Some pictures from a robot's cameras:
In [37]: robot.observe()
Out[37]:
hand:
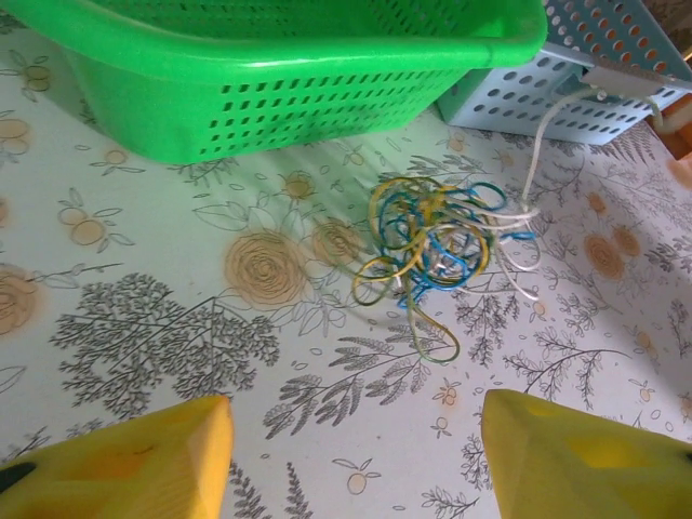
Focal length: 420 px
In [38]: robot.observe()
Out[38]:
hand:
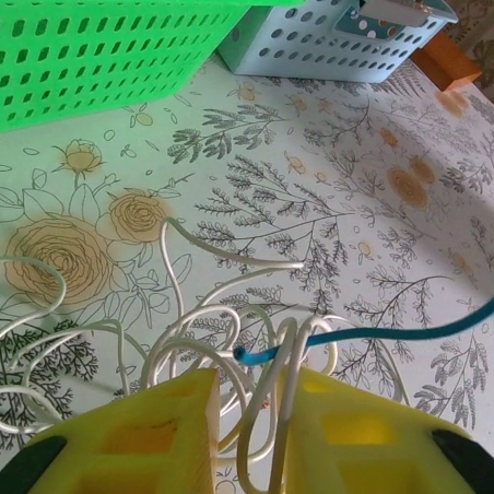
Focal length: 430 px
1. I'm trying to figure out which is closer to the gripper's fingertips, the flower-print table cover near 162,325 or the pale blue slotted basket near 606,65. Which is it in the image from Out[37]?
flower-print table cover
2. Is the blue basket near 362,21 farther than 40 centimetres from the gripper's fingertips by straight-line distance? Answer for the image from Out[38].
No.
